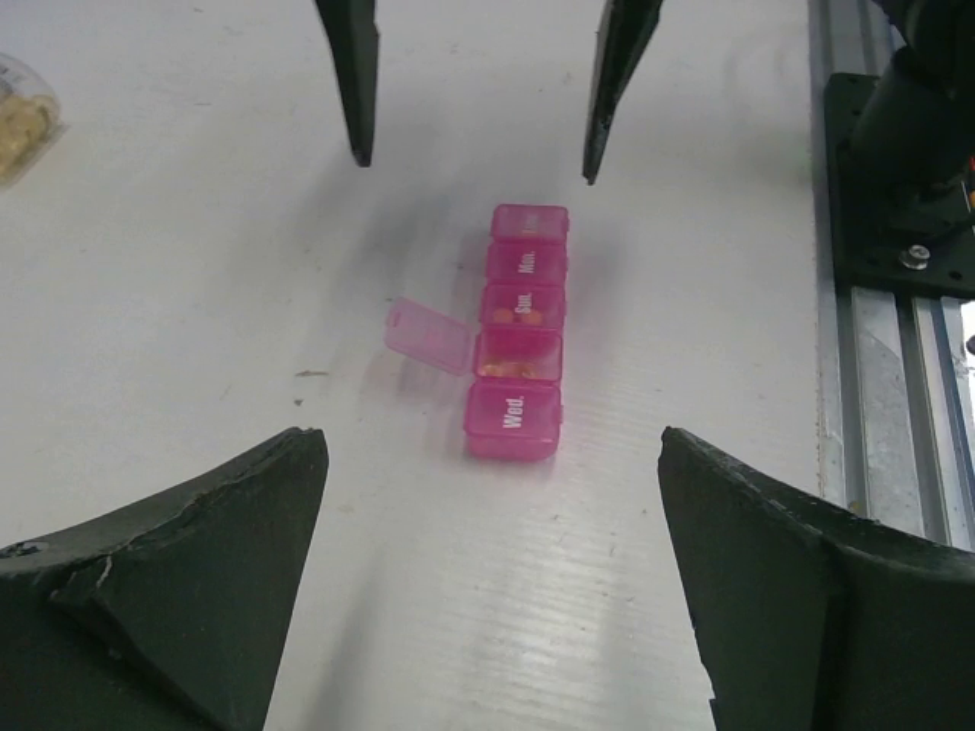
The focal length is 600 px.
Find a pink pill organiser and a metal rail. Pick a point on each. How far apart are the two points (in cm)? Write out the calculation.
Pink pill organiser: at (512, 418), depth ≈ 24.5 cm
Metal rail: at (895, 407), depth ≈ 27.2 cm
Gap in the image plane ≈ 17.7 cm
Depth gap = 27.2 − 24.5 = 2.7 cm
Straight-line distance = √(gap in the image plane² + depth gap²) = √(17.7² + 2.7²) = 17.9 cm
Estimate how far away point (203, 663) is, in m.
0.090
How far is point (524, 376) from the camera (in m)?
0.258
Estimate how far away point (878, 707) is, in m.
0.067
